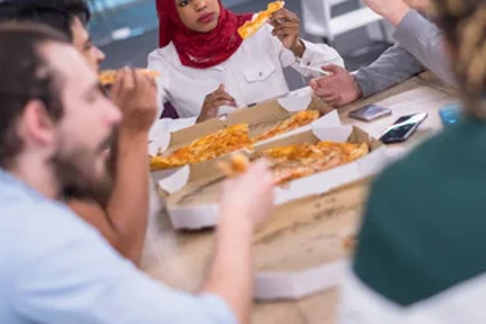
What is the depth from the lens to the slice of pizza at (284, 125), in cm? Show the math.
Edge pixels: (254, 138), (319, 112)
Actual size across the view: about 19.5 cm
Size in pixels = sqrt((319 - 254)^2 + (138 - 112)^2) = 70 px
Focal length: about 1050 px
Depth = focal length * actual size / size in pixels = 1050 * 19.5 / 70 = 292.5 cm
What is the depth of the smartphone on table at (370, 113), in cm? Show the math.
Edge pixels: (351, 118), (389, 108)
Actual size across the view: about 10.6 cm
Size in pixels = sqrt((389 - 351)^2 + (118 - 108)^2) = 39 px
Depth = focal length * actual size / size in pixels = 1050 * 10.6 / 39 = 285.4 cm
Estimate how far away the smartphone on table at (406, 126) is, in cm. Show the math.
Edge pixels: (387, 144), (419, 112)
Actual size across the view: about 10.8 cm
Size in pixels = sqrt((419 - 387)^2 + (144 - 112)^2) = 45 px
Depth = focal length * actual size / size in pixels = 1050 * 10.8 / 45 = 252.0 cm
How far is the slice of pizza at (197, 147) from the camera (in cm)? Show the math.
Edge pixels: (150, 164), (249, 133)
Actual size across the view: about 28.6 cm
Size in pixels = sqrt((249 - 150)^2 + (164 - 133)^2) = 104 px
Depth = focal length * actual size / size in pixels = 1050 * 28.6 / 104 = 288.8 cm
